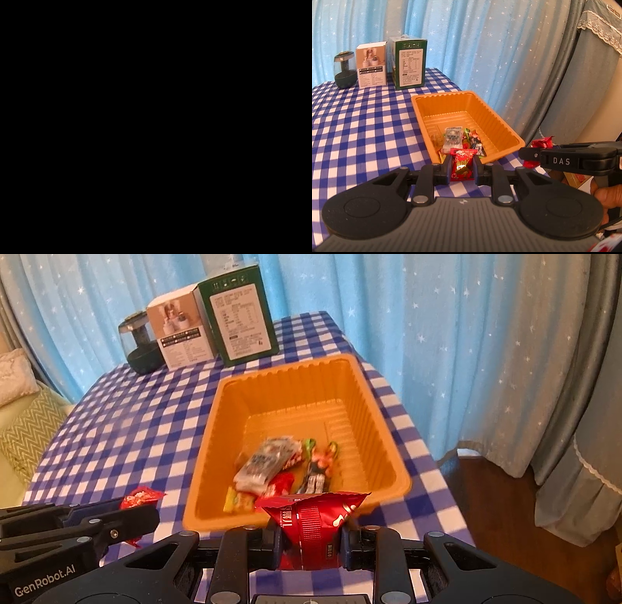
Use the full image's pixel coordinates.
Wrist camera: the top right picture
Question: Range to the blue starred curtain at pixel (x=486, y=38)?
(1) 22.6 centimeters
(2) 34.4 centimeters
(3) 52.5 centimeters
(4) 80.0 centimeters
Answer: (4)

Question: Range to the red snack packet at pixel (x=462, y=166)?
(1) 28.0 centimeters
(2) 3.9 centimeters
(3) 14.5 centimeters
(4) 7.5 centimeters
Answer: (3)

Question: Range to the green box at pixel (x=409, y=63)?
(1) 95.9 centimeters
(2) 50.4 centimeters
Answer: (2)

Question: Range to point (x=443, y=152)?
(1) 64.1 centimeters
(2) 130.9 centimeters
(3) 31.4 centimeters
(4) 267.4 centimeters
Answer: (3)

